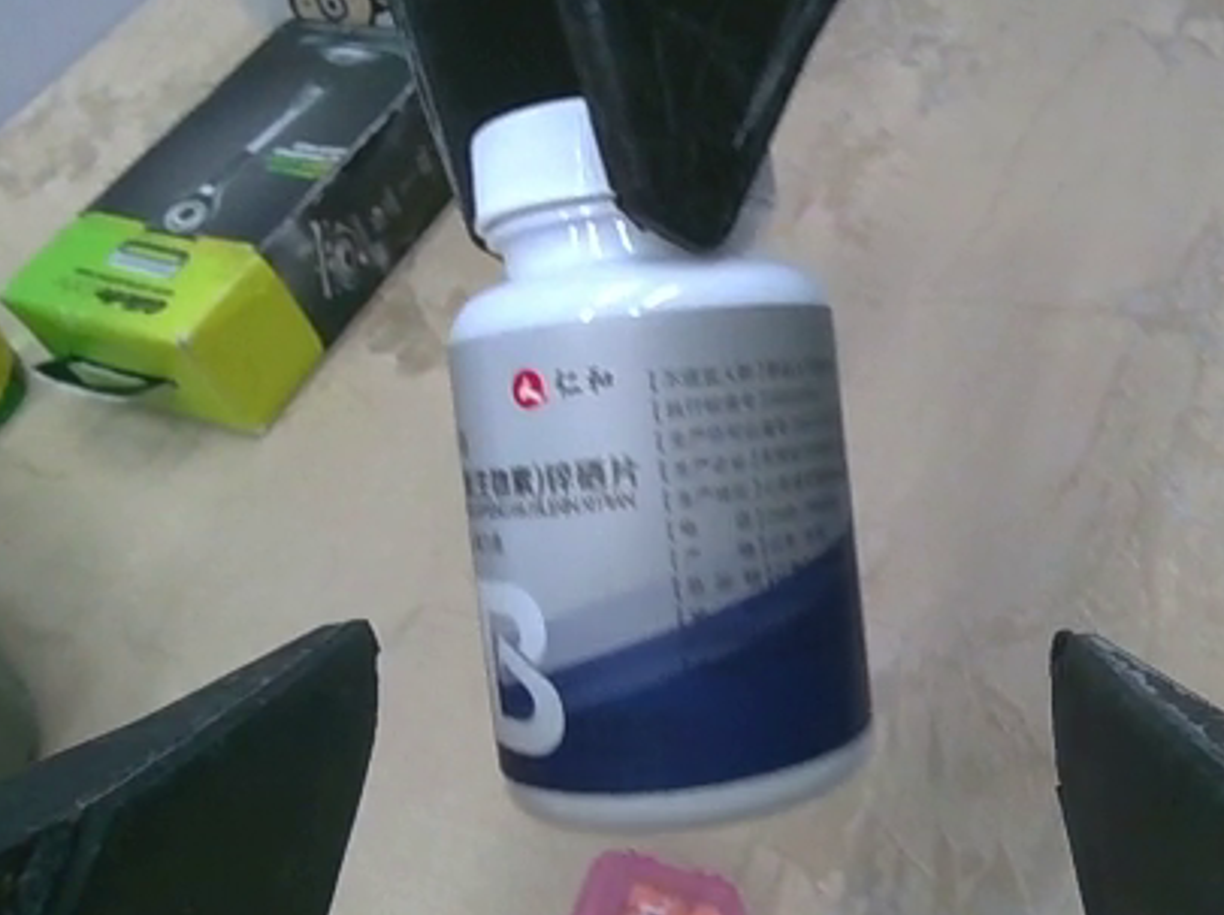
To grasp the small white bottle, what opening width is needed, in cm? 4.6 centimetres
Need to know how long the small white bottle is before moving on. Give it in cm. 7.0 centimetres
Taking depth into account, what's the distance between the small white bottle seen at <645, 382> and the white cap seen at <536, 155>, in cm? 3.2 centimetres
